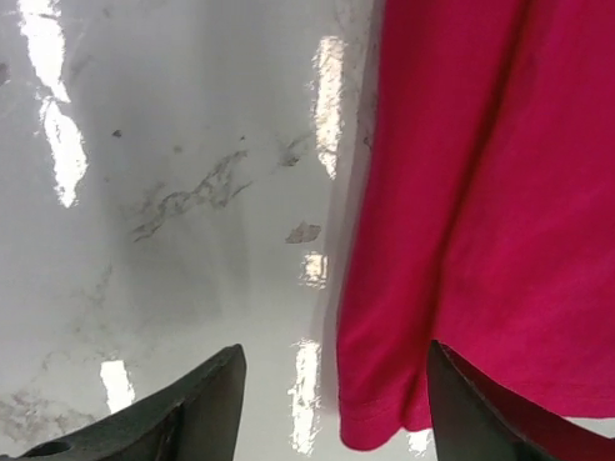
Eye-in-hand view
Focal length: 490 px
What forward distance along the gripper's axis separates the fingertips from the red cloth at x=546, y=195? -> 0.05 m
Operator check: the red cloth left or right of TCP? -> right
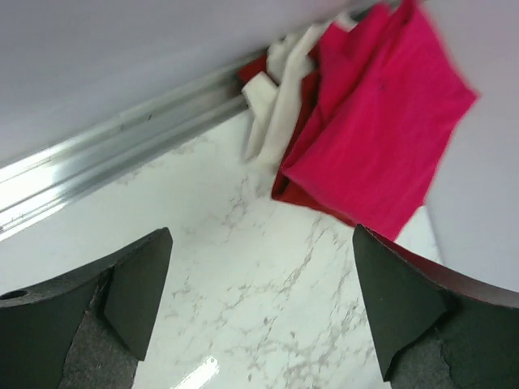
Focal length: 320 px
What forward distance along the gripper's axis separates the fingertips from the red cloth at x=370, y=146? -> 0.17 m
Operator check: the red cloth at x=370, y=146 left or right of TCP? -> right
